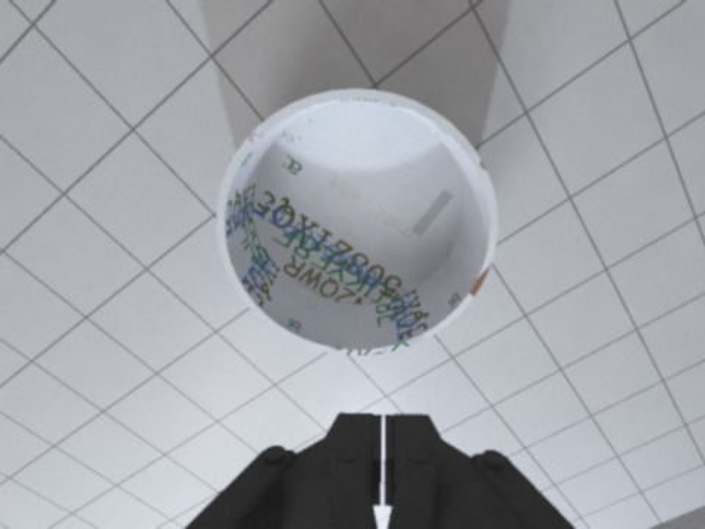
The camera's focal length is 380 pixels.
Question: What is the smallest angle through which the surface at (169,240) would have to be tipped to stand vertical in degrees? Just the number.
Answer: 90

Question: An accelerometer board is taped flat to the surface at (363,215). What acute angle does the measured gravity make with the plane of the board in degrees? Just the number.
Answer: 90

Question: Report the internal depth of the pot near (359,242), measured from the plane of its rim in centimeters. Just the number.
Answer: 4.0

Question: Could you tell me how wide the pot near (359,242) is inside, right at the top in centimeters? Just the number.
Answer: 10.9

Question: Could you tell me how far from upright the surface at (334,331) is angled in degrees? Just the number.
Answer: 1

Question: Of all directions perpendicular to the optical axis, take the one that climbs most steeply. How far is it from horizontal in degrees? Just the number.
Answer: 24

